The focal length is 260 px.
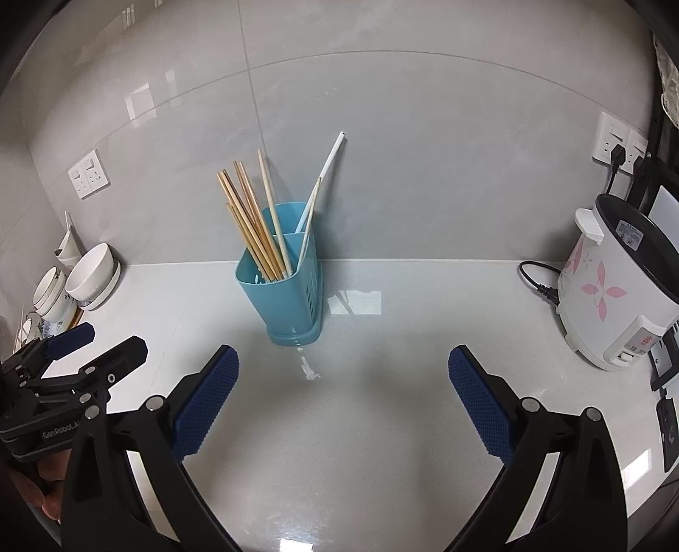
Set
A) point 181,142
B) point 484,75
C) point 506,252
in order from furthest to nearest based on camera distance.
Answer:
point 506,252, point 181,142, point 484,75

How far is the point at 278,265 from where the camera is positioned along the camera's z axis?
12.67 inches

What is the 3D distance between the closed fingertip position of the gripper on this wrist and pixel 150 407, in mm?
95

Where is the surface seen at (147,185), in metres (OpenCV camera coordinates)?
(-0.362, -0.169, 0.357)

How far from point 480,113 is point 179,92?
408 mm

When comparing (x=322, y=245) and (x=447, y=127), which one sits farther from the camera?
(x=322, y=245)

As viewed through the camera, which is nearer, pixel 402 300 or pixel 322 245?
pixel 402 300

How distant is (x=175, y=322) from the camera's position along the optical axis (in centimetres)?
39.2

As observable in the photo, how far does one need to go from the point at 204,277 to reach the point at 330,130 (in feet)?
1.183

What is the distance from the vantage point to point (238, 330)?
0.375m

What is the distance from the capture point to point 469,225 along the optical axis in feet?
1.237

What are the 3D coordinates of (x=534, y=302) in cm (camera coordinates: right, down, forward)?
(31.7, 4.1, 35.3)

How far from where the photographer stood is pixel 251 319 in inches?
15.27

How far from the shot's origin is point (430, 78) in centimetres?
22.9

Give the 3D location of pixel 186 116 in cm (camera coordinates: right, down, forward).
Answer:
(-22.9, -23.2, 27.3)

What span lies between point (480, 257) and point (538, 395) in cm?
25.7

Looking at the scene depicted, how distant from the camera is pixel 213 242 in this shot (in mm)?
452

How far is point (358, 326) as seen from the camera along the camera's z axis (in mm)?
364

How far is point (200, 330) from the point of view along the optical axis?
376 millimetres

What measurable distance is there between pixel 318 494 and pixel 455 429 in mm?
172

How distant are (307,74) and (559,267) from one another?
541mm

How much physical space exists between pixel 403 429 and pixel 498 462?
0.424 feet

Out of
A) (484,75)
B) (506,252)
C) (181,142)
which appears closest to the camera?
(484,75)

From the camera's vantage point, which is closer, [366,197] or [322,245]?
[366,197]

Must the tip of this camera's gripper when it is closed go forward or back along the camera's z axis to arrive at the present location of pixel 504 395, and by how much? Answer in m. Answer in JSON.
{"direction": "back", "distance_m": 0.059}

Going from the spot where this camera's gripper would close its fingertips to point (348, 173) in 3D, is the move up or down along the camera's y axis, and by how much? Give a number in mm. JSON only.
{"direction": "up", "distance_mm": 178}

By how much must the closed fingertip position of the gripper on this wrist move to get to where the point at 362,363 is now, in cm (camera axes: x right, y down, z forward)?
(2.0, 7.4, 19.6)
